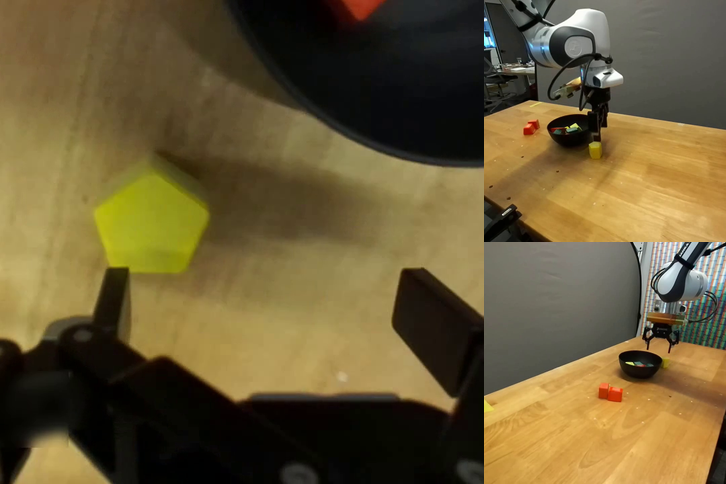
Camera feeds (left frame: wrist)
**Question:** need distance the spot at (x=189, y=108) to the yellow block at (x=152, y=225)
Give it in inches. Just the number.
**Answer:** 2

**Question:** Let me know the depth of the yellow block at (x=152, y=225). Give it in inches. Just the number.
**Answer:** 7

**Question:** Answer this for the image: the spot at (x=312, y=90) closer to the camera than the spot at (x=114, y=126)?
**Answer:** yes

**Question:** Between the spot at (x=272, y=60) and the spot at (x=304, y=196), what's closest to the camera?
**Answer:** spot at (x=272, y=60)

**Question:** how far is it the spot at (x=473, y=385) to the spot at (x=272, y=60)
Give it in inches. Just the number.
**Answer:** 3

**Question:** I need the actual distance from the spot at (x=176, y=314) to the spot at (x=114, y=126), not the on-screen one. Give it in inches. Just the number.
**Answer:** 4

**Question:** Range to the spot at (x=473, y=385) (inches)? Just the number.
**Answer:** 4

**Question:** Let me know the depth of the spot at (x=176, y=314). Give it in inches. Just the number.
**Answer:** 9

